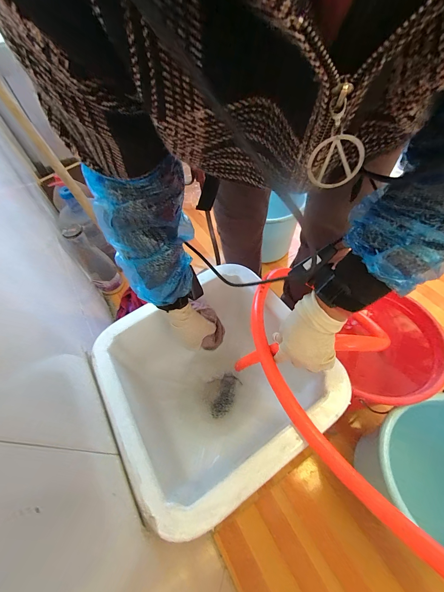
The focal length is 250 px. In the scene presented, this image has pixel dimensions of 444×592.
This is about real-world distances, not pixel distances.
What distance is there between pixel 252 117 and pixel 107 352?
0.454 metres

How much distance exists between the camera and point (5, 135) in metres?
0.866

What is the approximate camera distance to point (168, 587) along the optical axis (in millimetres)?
688

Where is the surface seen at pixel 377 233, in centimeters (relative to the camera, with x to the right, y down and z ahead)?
(17.4, -6.9, 28.4)

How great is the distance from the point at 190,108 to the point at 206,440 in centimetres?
58.9

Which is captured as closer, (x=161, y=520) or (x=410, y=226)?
(x=410, y=226)

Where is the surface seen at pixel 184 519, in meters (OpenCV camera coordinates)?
(-0.050, 0.298, 0.338)

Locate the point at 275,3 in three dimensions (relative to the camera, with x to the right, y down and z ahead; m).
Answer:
(0.020, -0.110, 0.096)

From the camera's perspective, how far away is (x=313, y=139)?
6.49 inches

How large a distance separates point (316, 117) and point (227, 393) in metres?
0.579

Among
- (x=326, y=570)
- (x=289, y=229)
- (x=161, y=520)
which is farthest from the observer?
(x=289, y=229)

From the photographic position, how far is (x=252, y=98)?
0.613 ft

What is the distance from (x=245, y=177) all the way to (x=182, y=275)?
7.68 inches

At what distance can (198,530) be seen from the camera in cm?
33.1

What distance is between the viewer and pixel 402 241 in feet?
0.865

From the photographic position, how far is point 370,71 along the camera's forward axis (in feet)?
0.396

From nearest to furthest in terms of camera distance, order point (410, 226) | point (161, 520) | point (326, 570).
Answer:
point (410, 226) < point (161, 520) < point (326, 570)

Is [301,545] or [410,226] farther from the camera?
[301,545]

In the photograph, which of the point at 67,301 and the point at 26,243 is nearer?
the point at 26,243

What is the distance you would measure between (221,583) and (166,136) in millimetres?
1030

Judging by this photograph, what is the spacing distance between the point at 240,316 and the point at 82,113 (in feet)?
1.703

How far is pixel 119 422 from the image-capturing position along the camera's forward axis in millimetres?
417

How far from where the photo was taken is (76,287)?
882 mm
